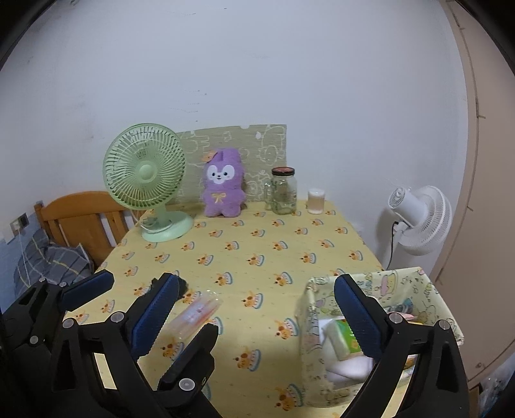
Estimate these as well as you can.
Always grabbing the rightmost remaining item in view, which of the white floor fan located at (418, 219) or the purple plush gets picked second?
Answer:
the purple plush
If this image were projected onto a see-through screen, is the green desk fan located at (146, 175) on the left or right for viewers on the projector's side?
Answer:
left
If a text caption were centered exactly between the purple plush and the white floor fan located at (418, 219), on which side of the caption would the white floor fan located at (418, 219) be: left or right?
Answer:
right
Suppose a robot drags the green desk fan located at (146, 175) a little to the left. Relative to the image, is that toward the centre or away from the centre?
Answer:
away from the centre
If the purple plush and the green desk fan located at (146, 175) swapped places, would the purple plush end up closer to the camera than it is now?
Answer:
yes
